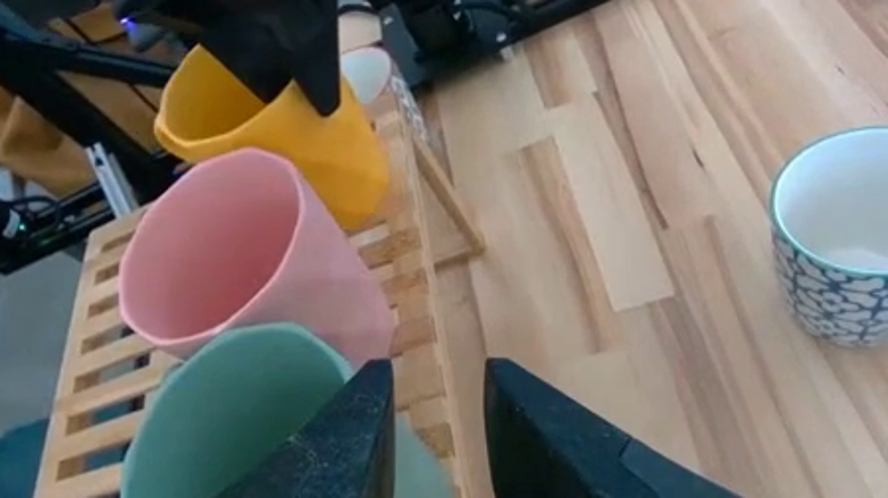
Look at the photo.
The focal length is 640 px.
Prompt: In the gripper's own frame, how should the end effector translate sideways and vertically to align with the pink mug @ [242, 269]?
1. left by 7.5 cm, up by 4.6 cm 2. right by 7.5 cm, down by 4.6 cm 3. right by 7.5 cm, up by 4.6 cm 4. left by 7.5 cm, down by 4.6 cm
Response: 4

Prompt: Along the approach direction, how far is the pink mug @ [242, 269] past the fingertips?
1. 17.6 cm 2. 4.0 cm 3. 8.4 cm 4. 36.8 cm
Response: 1

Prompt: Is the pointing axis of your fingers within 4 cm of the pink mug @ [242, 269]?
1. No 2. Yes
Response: 1

